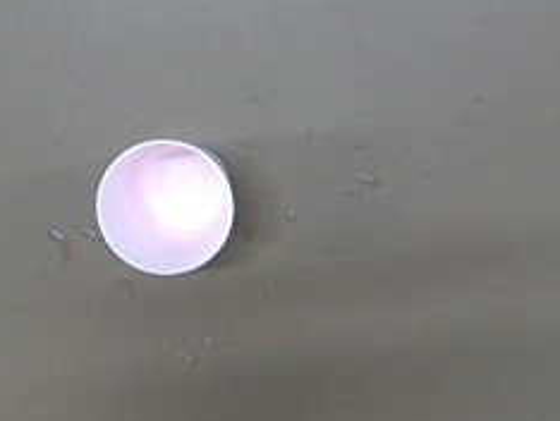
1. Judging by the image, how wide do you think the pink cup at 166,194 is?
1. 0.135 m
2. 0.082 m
2. 0.082 m
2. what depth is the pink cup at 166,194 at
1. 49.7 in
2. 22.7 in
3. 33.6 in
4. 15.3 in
2. 22.7 in
